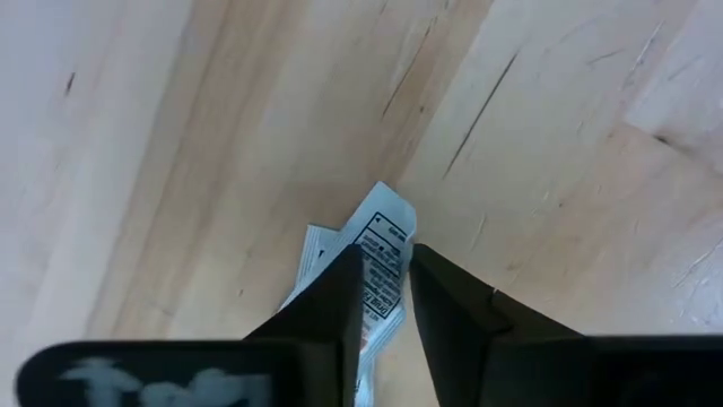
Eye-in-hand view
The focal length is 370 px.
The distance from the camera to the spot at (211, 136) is 0.11m.
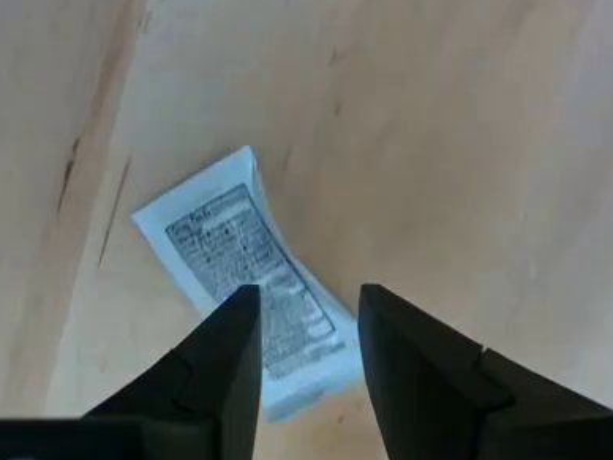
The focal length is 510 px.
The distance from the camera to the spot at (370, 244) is 0.12m.
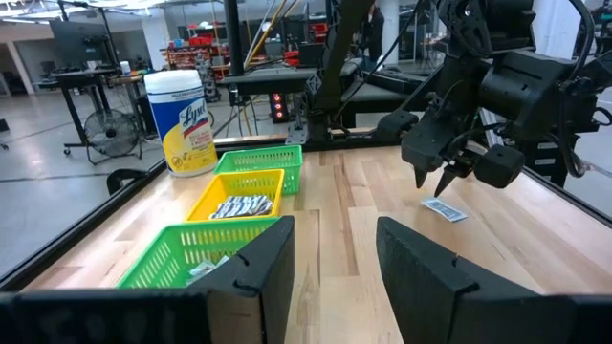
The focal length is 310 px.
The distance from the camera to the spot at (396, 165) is 0.68m.
